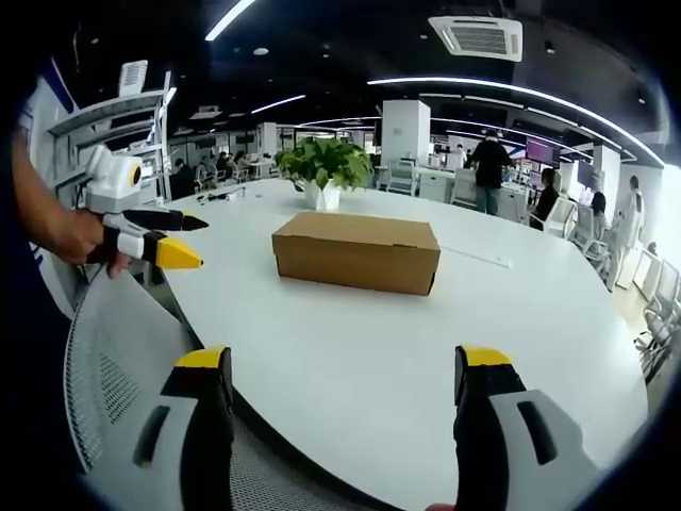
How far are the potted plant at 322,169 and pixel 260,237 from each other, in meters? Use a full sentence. A string stretched from the potted plant at 322,169 to pixel 260,237 would measure 0.319 meters.
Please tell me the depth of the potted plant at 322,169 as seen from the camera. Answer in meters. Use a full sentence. Along the camera's viewing axis, the potted plant at 322,169 is 0.739 meters out.
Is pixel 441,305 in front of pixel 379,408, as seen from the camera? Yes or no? no
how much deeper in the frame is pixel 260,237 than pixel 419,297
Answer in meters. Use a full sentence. Subtracting the depth of pixel 419,297 from that of pixel 260,237 gives 0.249 meters.
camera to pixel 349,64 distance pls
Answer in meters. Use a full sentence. The estimated depth of pixel 349,64 from the camera is 3.122 meters.
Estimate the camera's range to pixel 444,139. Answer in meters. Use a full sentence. The distance from the camera to pixel 444,139 comes out to 5.434 meters.
